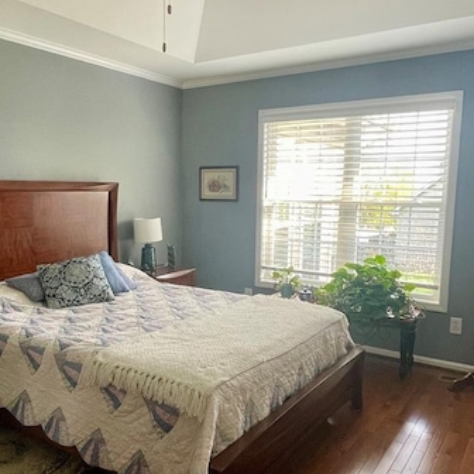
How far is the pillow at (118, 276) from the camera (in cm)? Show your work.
Edges: (104, 251), (125, 293)
True size: about 36.4 cm
Size in pixels = sqrt((125 - 104)^2 + (293 - 251)^2) = 47 px
Focal length: about 480 px
Distance from the camera = focal length * true size / size in pixels = 480 * 36.4 / 47 = 371.7 cm
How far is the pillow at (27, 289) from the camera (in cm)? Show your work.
Edges: (6, 285), (41, 285)
True size: about 23.8 cm
Size in pixels = 41 - 6 = 35 px
Distance from the camera = focal length * true size / size in pixels = 480 * 23.8 / 35 = 326.4 cm
